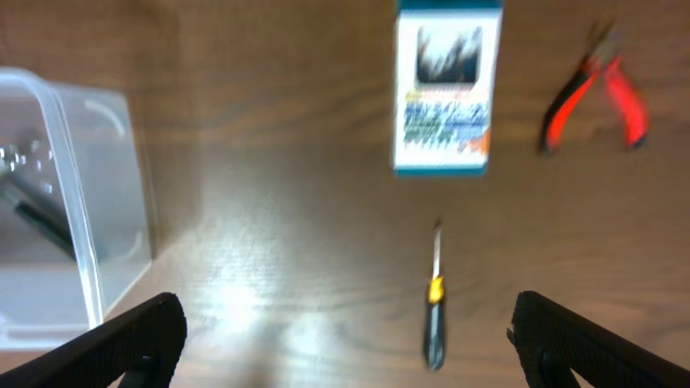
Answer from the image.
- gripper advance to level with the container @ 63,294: 20cm
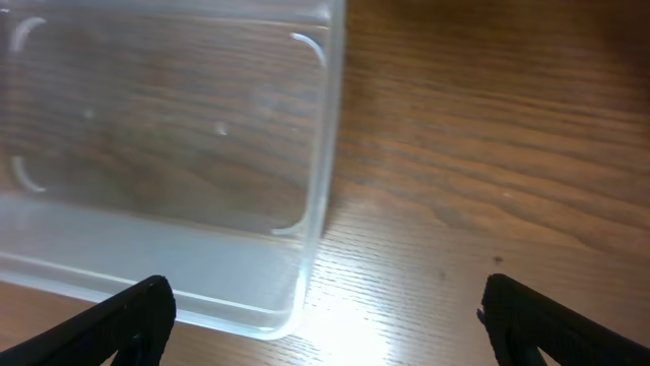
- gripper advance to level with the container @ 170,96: 19cm
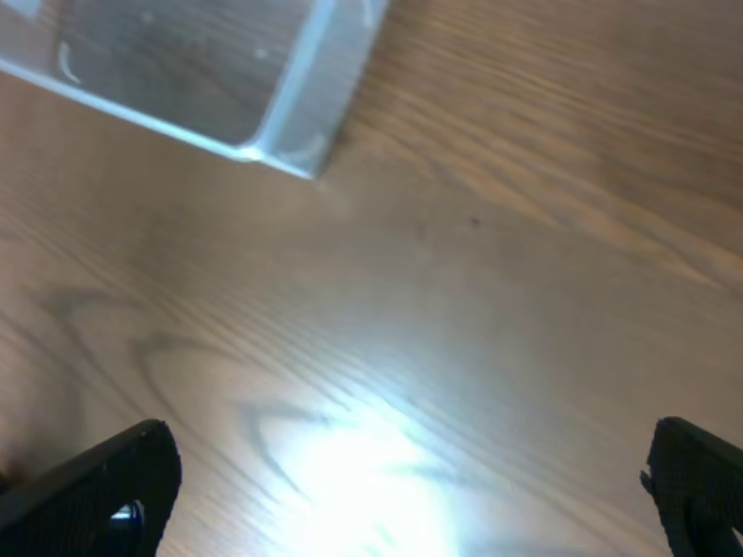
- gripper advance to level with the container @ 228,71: 36cm
